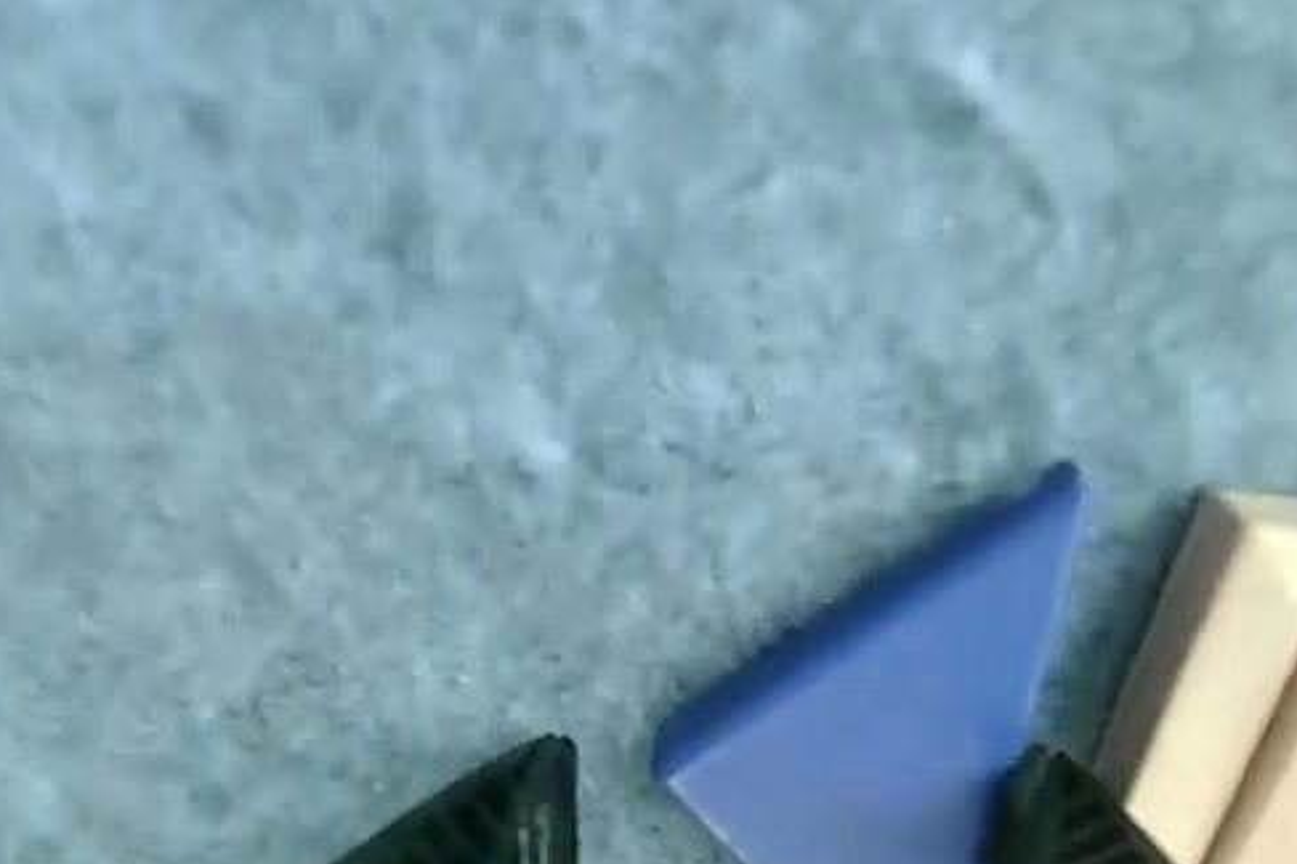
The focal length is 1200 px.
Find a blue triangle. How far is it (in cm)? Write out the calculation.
Pixel: (891, 737)
Edge pixels: (721, 678), (1013, 759)
Apparent size = sqrt((1013 - 721)^2 + (759 - 678)^2) = 303 px
Physical size ≈ 3.0 cm
Distance from the camera = focal length * physical size / apparent size = 1200 * 3.0 / 303 = 11.9 cm
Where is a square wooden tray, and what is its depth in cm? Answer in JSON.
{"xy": [1223, 588], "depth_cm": 10.8}
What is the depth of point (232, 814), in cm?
13.1
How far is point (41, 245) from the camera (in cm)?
10.5
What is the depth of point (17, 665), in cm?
12.4
